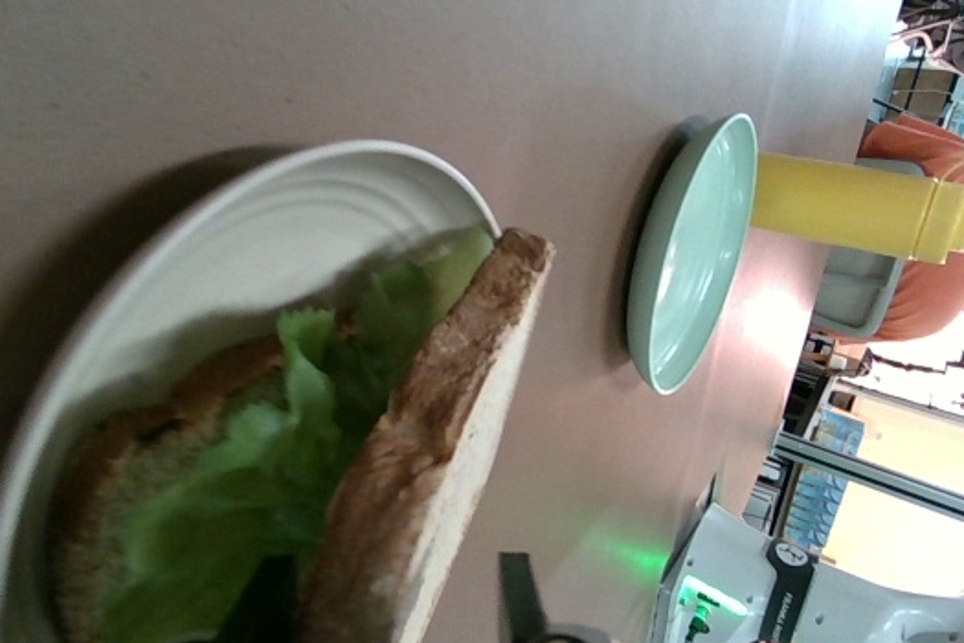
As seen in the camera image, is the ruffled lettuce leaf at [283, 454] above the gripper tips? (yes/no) Yes
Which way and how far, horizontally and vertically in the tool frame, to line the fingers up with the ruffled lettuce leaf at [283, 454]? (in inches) Left: 1 inch / up: 1 inch
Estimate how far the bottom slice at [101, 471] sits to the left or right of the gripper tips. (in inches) Left: 3 inches
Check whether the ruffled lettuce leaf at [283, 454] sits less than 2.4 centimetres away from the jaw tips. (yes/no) No
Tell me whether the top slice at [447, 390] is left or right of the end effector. Right
